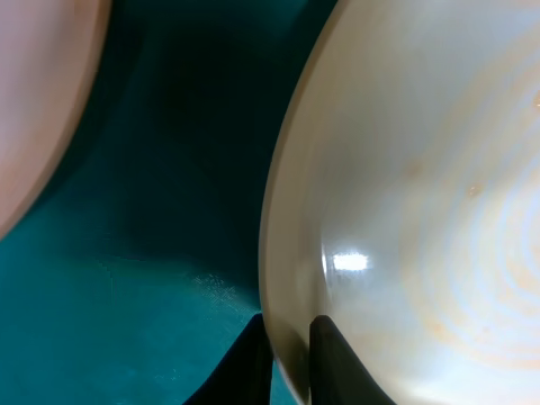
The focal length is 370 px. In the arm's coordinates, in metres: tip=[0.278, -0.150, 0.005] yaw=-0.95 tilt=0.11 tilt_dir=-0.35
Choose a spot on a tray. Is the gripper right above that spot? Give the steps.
Tray: at (155, 225)
Going straight down, the gripper lands at: (288, 332)
Error right in the image ~ -0.032 m
Error up in the image ~ 0.028 m
Image right, in the arm's axes = (cos(yaw), sin(yaw)) = (cos(-0.95), sin(-0.95)) = (0.582, -0.813)
Image up, in the arm's axes = (-sin(yaw), cos(yaw)) = (0.813, 0.582)
Move = error right * image right + error up * image up = -0.032 * (0.582, -0.813) + 0.028 * (0.813, 0.582) = (0.004, 0.042) m
Goal = tip + move = (0.278, -0.150) + (0.004, 0.042) = (0.282, -0.108) m
Distance to move = sqrt(0.004**2 + 0.042**2) = 0.042 m
Lined up (within 0.02 m)? 0.042 >= 0.02, so no
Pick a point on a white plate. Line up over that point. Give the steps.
White plate: at (470, 225)
Going straight down, the gripper lands at: (288, 332)
Error right in the image ~ 0.049 m
Error up in the image ~ 0.026 m
Image right, in the arm's axes = (cos(yaw), sin(yaw)) = (cos(-0.95), sin(-0.95)) = (0.582, -0.813)
Image up, in the arm's axes = (-sin(yaw), cos(yaw)) = (0.813, 0.582)
Move = error right * image right + error up * image up = 0.049 * (0.582, -0.813) + 0.026 * (0.813, 0.582) = (0.050, -0.025) m
Goal = tip + move = (0.278, -0.150) + (0.050, -0.025) = (0.328, -0.175) m
Distance to move = sqrt(0.050**2 + (-0.025)**2) = 0.056 m
Already lined up (within 0.02 m)? 0.056 >= 0.02, so no
